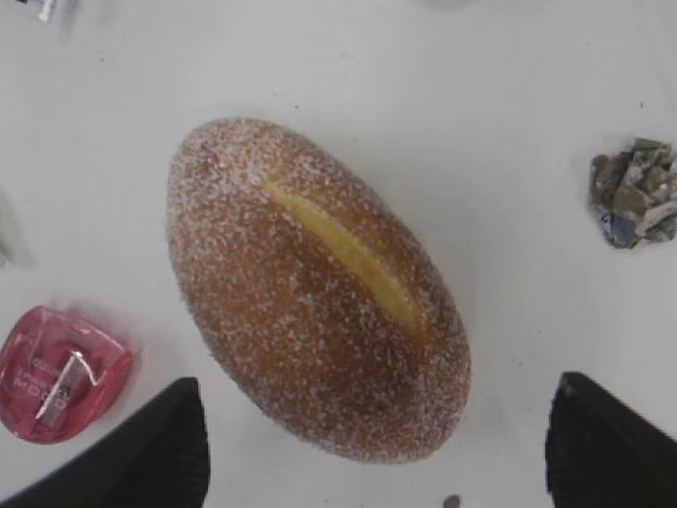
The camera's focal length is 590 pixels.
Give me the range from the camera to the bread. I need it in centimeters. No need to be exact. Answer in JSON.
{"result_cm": 14}
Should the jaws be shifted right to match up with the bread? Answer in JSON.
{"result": false}
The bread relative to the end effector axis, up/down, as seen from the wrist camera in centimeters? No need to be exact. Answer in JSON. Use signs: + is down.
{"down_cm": -1}
